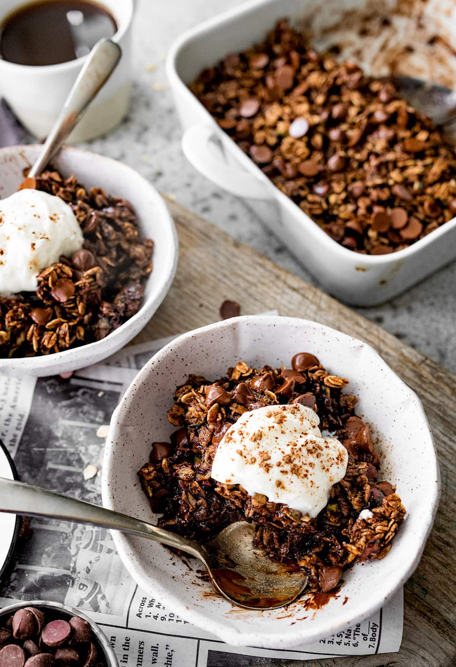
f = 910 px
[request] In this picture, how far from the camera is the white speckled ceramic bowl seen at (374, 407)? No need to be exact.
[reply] ~45 cm
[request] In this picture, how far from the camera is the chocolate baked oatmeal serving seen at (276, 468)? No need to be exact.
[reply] ~40 cm
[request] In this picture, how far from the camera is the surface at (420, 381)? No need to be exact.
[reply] ~51 cm
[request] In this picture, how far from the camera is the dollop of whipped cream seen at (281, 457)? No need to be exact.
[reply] ~40 cm
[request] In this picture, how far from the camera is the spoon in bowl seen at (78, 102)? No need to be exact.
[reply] ~52 cm
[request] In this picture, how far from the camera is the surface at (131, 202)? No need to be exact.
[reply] ~52 cm
